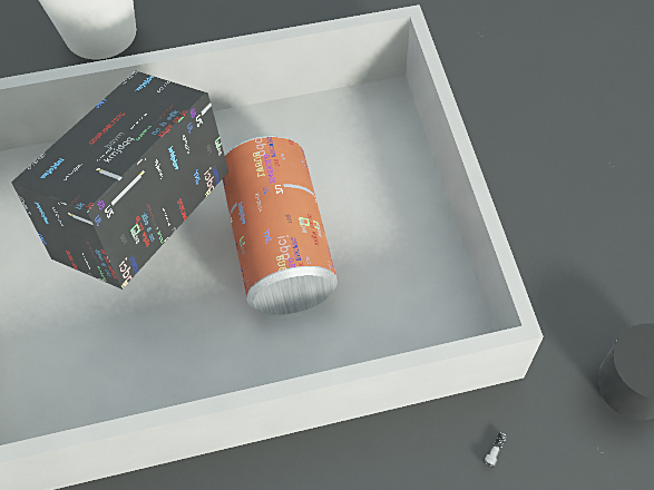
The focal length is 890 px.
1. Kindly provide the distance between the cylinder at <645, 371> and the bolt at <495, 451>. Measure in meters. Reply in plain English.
About 0.116 m.
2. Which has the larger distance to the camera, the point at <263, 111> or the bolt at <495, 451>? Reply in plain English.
The point at <263, 111> is more distant.
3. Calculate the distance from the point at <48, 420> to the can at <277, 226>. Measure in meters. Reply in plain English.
Somewhere around 0.210 m.
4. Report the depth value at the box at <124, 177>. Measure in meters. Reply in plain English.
It's 0.563 m away.
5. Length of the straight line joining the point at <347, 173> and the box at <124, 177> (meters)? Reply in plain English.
Around 0.217 m.
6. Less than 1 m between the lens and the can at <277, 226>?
Yep
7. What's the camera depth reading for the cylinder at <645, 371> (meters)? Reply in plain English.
Close to 0.590 m.
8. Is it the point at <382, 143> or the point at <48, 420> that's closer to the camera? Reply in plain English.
The point at <48, 420> is nearer.
